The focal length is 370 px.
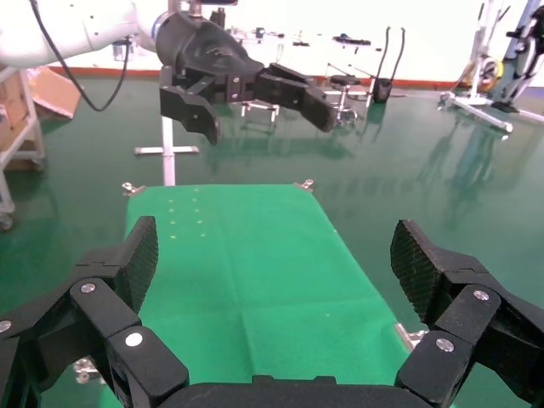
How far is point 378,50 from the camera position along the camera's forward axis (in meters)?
4.50

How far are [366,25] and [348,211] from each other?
2.90 meters

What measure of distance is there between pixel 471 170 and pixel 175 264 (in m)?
3.10

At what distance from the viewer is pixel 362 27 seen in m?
4.47

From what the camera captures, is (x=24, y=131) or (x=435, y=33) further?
(x=435, y=33)

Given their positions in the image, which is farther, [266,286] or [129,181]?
[129,181]

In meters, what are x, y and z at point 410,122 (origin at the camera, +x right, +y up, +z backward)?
(1.537, 0.901, -4.195)

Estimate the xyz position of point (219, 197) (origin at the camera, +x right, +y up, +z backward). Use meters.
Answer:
(-0.177, 0.021, -1.240)

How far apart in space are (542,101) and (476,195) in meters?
3.21

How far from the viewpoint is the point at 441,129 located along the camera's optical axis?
406.6 centimetres

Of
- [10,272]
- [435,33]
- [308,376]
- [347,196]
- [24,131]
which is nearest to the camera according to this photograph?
[308,376]

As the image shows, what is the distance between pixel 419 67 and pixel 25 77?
4.44 metres

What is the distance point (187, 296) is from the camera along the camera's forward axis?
0.85 metres

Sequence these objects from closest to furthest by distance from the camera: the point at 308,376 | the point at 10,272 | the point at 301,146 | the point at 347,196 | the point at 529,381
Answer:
1. the point at 529,381
2. the point at 308,376
3. the point at 10,272
4. the point at 347,196
5. the point at 301,146

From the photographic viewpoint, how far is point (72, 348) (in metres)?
0.10

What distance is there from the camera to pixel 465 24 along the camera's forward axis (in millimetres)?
4686

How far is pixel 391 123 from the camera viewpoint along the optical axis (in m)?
4.14

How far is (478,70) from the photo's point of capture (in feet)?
14.91

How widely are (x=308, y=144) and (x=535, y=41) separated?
2777 millimetres

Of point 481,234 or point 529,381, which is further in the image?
point 481,234

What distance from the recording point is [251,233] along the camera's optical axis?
1.07m

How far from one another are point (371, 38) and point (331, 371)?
15.197 feet

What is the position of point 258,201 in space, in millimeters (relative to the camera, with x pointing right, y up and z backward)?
(-45, 7, -1225)
